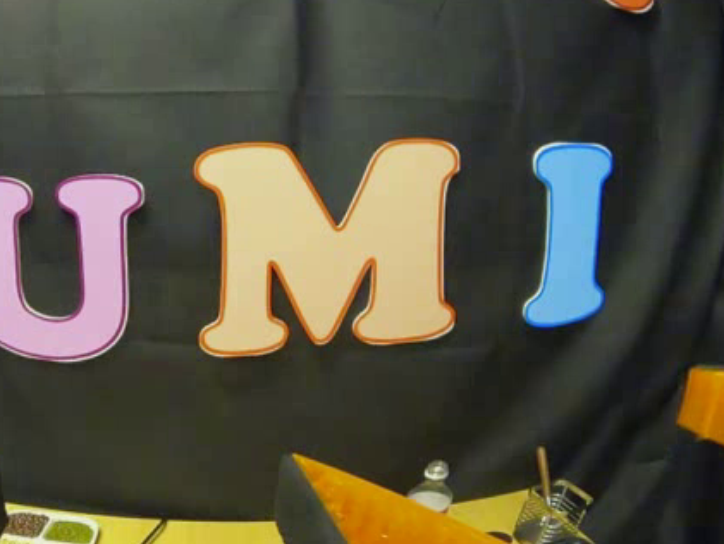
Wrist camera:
| depth to pixel [298, 372] | 27.5 inches |
| depth of pixel [485, 470] | 31.4 inches |
| pixel [432, 105] range from camera | 26.6 inches |
| straight-line distance the stick at [544, 465] to pixel [298, 372] | 15.2 inches |
| the stick at [544, 465] depth value | 27.7 inches |
| distance camera to pixel [122, 348] | 25.9 inches |
| point-to-point distance pixel [112, 474]–pixel [485, 470] | 21.9 inches |
